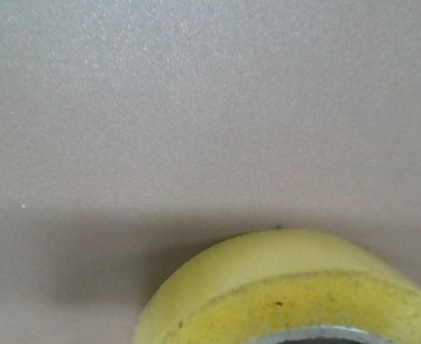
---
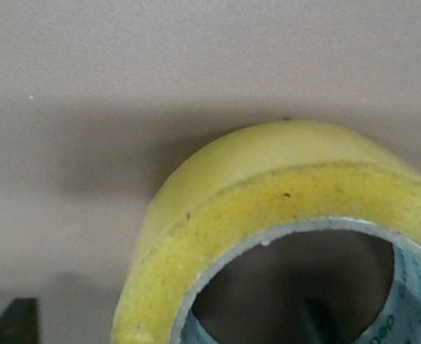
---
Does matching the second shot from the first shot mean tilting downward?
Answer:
yes
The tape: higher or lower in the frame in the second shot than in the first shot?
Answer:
higher
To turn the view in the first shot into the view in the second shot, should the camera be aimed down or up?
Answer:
down
